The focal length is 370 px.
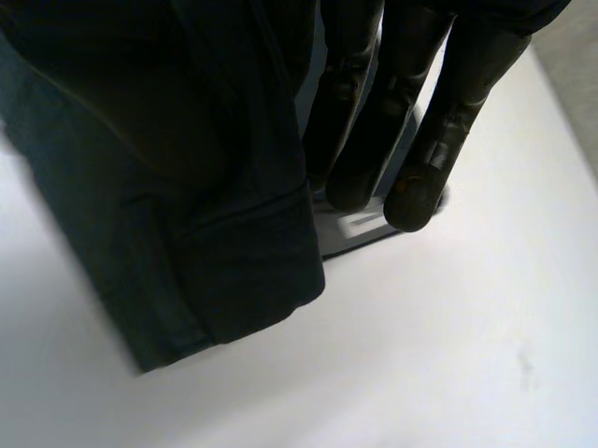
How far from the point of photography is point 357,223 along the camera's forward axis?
29.0 centimetres

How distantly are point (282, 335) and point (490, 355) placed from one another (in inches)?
8.10

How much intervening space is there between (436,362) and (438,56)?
1.158ft

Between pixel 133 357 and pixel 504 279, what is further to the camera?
pixel 504 279

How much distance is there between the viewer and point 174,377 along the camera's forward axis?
7.45 inches

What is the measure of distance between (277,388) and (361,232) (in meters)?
0.131

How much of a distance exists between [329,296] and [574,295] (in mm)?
353

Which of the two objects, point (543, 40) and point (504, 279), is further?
point (543, 40)

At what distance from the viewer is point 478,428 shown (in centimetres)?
28.5

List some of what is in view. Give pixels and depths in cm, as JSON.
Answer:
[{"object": "white label", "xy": [360, 225], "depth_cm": 29.1}]

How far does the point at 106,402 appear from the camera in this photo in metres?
0.171

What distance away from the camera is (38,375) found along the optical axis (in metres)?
0.162

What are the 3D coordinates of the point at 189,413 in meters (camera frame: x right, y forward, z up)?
(-0.055, 0.187, -0.099)

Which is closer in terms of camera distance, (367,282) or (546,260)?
(367,282)

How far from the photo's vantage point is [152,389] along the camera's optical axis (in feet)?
0.599

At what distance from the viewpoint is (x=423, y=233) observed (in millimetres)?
327

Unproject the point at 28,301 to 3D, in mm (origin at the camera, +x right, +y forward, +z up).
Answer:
(-124, 169, -38)

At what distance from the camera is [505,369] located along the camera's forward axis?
32.4cm
